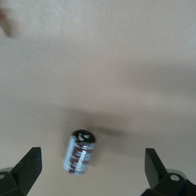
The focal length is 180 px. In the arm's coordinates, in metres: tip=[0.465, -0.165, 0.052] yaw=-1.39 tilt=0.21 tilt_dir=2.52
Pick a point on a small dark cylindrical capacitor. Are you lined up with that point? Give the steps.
Small dark cylindrical capacitor: at (79, 153)
Spot straight below the gripper: (103, 129)
Gap right in the picture ≈ -0.022 m
Gap up in the picture ≈ -0.017 m
Picture right, in the arm's axes = (cos(yaw), sin(yaw)) = (cos(-1.39), sin(-1.39)) = (0.180, -0.984)
Picture up, in the arm's axes = (-sin(yaw), cos(yaw)) = (0.984, 0.180)
Move = gap right × picture right + gap up × picture up = -0.022 × (0.180, -0.984) + (-0.017) × (0.984, 0.180) = (-0.021, 0.019) m
Goal = tip + move = (0.465, -0.165) + (-0.021, 0.019) = (0.444, -0.146) m
Length of the move = √((-0.021)² + 0.019²) = 0.028 m
Lined up (within 0.02 m)? 0.028 ≥ 0.02, so no
